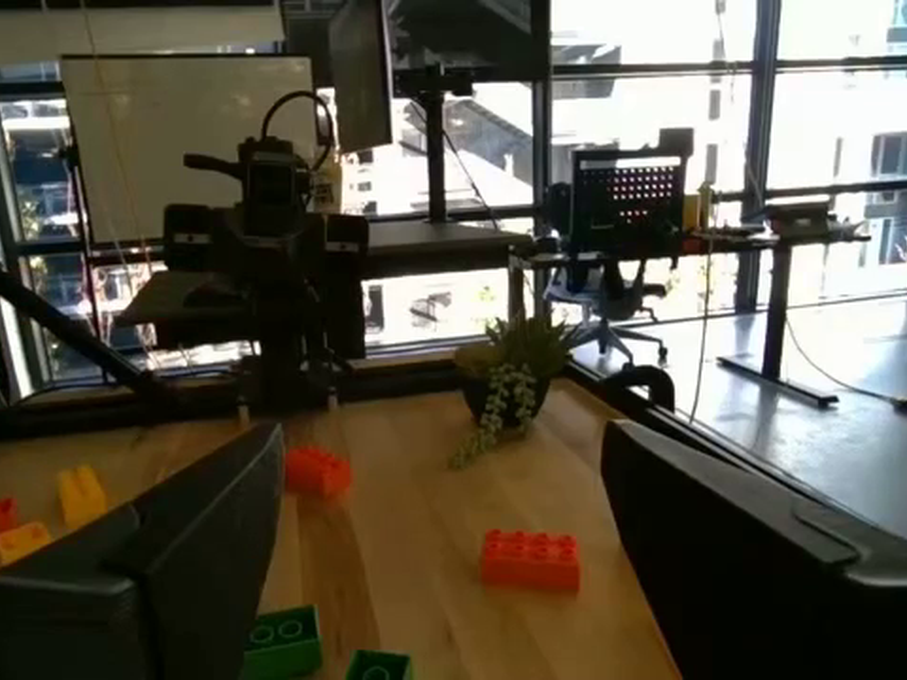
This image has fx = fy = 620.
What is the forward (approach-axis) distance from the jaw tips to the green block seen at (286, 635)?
About 0.167 m
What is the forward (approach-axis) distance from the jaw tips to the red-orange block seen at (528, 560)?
About 0.229 m
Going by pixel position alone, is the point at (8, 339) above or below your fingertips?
Above
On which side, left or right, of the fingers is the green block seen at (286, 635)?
Left
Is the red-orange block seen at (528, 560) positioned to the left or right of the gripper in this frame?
Right
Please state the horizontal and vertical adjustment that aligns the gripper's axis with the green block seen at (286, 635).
Left: 0.071 m, then down: 0.220 m
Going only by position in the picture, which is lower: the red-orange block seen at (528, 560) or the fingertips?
The red-orange block seen at (528, 560)
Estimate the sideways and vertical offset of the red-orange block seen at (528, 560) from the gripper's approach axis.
Right: 0.078 m, then down: 0.220 m
